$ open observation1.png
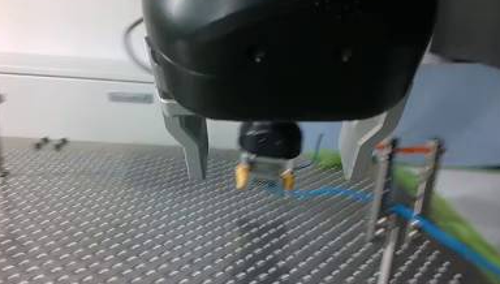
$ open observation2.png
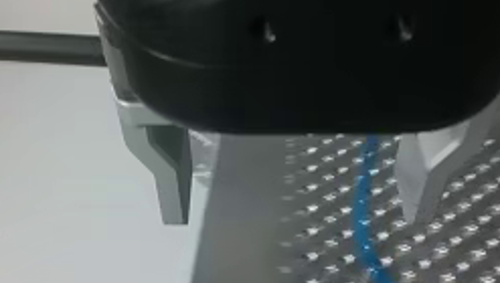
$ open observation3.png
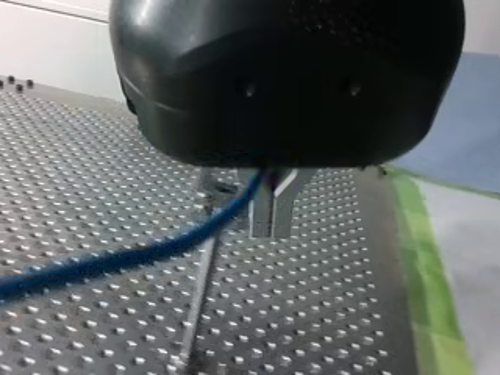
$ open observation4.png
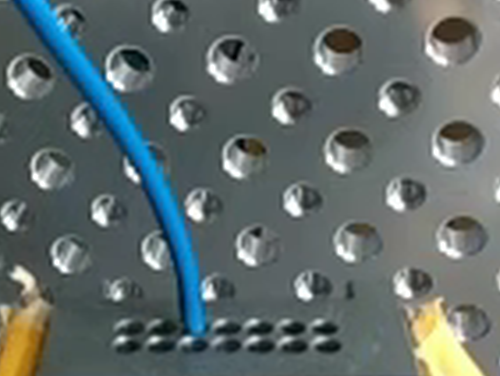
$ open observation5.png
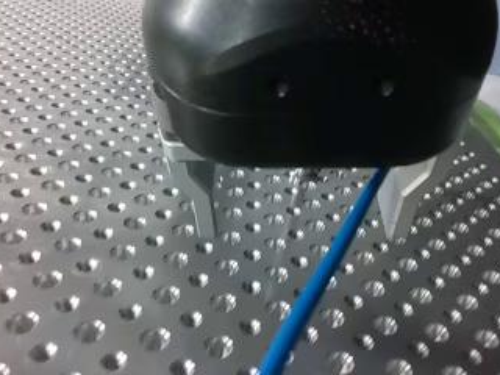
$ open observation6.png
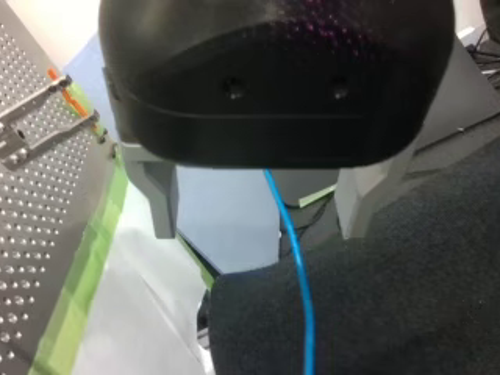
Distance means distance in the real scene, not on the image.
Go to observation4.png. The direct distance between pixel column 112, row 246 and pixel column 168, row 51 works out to 4.6 cm.
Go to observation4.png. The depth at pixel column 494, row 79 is 19.5 cm.
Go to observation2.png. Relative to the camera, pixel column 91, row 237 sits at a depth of 37.2 cm.
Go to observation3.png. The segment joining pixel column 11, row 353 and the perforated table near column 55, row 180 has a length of 22.6 cm.
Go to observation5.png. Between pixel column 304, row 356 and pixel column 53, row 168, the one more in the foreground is pixel column 304, row 356.
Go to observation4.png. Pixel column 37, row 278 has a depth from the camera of 22.8 cm.
